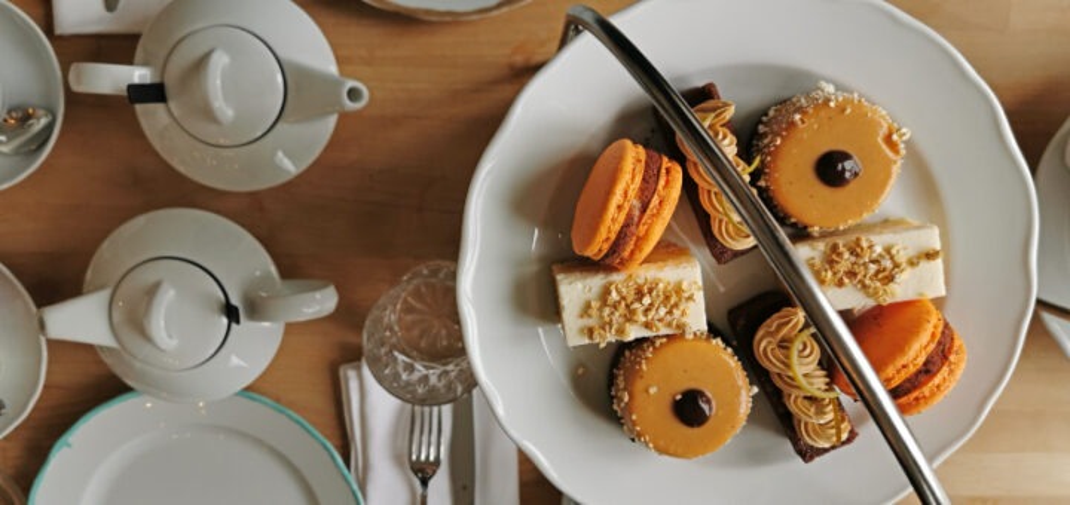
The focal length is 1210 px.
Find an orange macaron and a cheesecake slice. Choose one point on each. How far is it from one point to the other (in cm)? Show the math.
Orange macaron: pixel (626, 204), depth ≈ 46.1 cm
Cheesecake slice: pixel (630, 297), depth ≈ 47.7 cm
Offset across the image ≈ 3.6 cm
Depth offset = 47.7 - 46.1 = 1.6 cm
Straight-line distance = sqrt(offset across the image^2 + depth offset^2) = sqrt(3.6^2 + 1.6^2) = 3.9 cm
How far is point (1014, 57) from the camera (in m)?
0.52
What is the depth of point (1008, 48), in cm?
51.7
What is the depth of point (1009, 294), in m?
0.49
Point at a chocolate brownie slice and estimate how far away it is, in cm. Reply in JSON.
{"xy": [761, 376], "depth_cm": 50.4}
